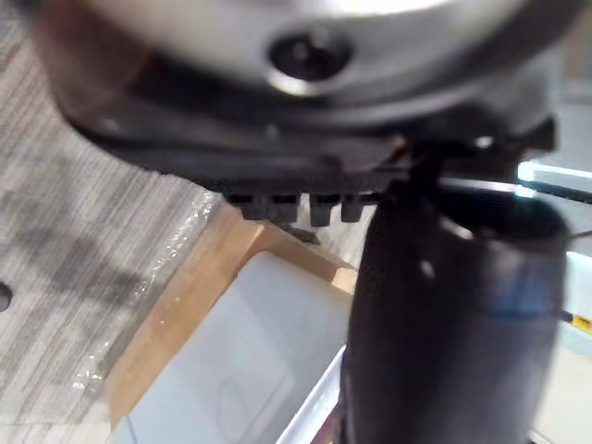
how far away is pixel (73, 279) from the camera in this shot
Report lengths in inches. about 23.3 in
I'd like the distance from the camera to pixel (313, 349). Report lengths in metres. about 0.371 m
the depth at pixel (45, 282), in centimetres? about 56.4 cm
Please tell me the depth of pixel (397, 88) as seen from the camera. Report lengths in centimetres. about 4.4 cm
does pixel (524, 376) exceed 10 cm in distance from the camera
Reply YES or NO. NO
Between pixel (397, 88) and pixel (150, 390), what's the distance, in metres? about 0.699 m
